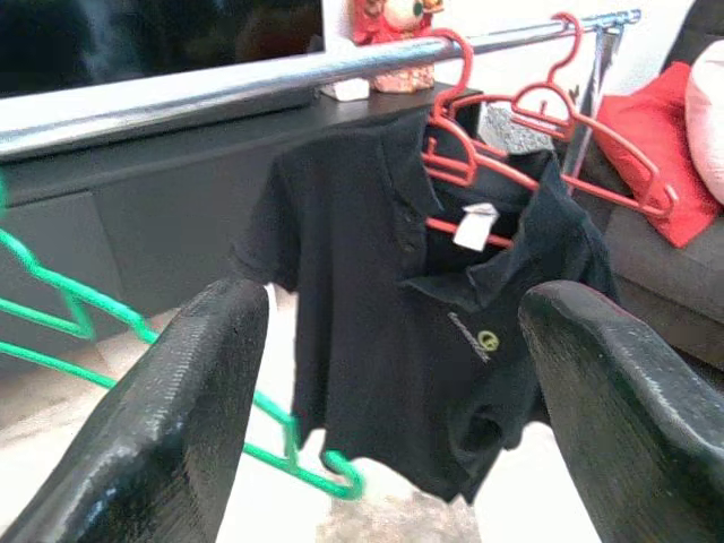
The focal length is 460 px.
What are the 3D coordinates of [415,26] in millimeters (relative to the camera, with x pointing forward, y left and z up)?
(1297, -137, 711)

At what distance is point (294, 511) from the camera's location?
2.775ft

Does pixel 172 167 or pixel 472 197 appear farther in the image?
pixel 172 167

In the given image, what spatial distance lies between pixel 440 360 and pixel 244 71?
0.36 meters

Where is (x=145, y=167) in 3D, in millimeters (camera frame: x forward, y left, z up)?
(839, 411, 198)

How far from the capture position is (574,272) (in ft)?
1.33

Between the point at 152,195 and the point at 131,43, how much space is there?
34.4 cm

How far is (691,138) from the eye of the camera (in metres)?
0.94

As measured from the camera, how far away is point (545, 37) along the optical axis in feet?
1.51

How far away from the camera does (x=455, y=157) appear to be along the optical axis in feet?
1.36

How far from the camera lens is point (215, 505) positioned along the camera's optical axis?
2.83 inches

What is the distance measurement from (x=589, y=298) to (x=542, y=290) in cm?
1.3

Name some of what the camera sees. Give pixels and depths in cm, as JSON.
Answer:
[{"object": "black polo shirt", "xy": [453, 338], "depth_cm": 49.1}, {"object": "small yellow-green round logo", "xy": [485, 338], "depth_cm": 47.0}, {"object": "rail", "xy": [226, 92], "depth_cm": 26.0}]

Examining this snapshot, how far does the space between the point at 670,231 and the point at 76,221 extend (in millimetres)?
1171

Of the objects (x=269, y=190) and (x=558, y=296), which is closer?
(x=558, y=296)

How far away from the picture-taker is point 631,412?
64mm

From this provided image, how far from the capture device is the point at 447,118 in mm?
397

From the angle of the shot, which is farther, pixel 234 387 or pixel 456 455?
pixel 456 455
